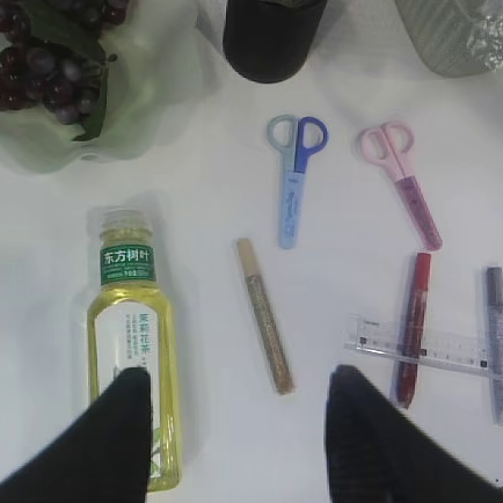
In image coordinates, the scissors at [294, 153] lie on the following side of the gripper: right.
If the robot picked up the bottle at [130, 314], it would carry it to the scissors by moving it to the right in the frame.
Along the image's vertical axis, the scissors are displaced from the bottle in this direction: up.
